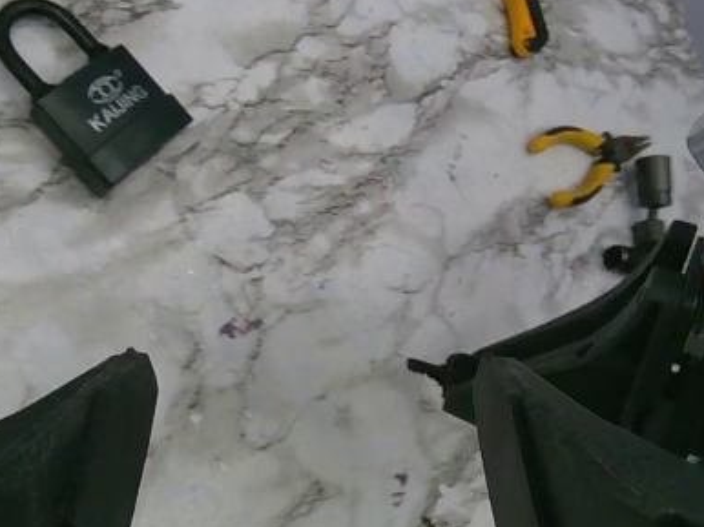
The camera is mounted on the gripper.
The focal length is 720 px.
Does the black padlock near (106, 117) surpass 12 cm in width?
No

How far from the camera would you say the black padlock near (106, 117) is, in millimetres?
310 mm

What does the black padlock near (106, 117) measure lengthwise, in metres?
0.090 m

